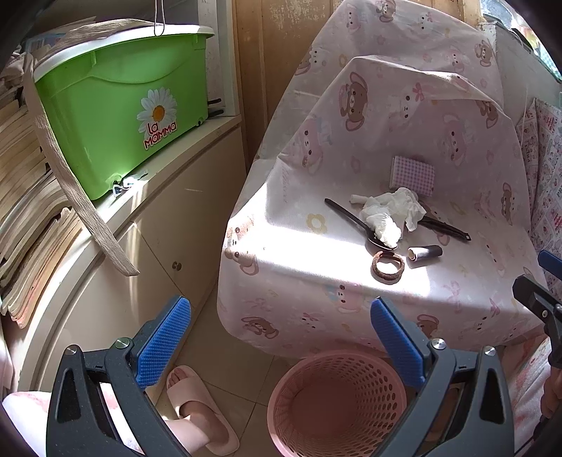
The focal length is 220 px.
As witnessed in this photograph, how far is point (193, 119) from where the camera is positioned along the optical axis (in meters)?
0.450

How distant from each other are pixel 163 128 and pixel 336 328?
0.490m

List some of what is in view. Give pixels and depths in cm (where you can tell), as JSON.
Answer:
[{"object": "green La Mamma tub", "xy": [119, 105], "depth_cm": 23.4}, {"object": "small dark roll", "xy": [425, 252], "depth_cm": 20.6}, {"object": "cream cabinet", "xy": [168, 224], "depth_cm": 39.5}, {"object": "brown ring", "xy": [387, 265]}, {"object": "pink mesh bin", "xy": [337, 404]}, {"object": "crumpled white tissue", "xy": [390, 214], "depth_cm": 22.8}]

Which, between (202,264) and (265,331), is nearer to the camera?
(265,331)

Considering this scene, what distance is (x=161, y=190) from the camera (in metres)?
0.356

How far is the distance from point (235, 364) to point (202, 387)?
0.114 metres

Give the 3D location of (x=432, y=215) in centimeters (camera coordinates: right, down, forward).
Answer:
(22.9, -2.9, 26.5)

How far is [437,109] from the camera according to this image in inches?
8.91

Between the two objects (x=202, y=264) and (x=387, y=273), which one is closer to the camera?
(x=387, y=273)

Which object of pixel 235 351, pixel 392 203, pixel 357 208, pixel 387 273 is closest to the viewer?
pixel 387 273

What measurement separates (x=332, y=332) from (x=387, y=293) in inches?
5.97

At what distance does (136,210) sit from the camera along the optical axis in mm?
304

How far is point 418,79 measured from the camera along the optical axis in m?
0.198

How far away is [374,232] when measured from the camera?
23.6 centimetres

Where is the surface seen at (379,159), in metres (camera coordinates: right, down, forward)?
(0.163, -0.123, 0.310)

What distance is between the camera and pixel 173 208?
399 mm

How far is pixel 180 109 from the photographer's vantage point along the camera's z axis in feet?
1.276

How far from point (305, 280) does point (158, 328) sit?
0.160m
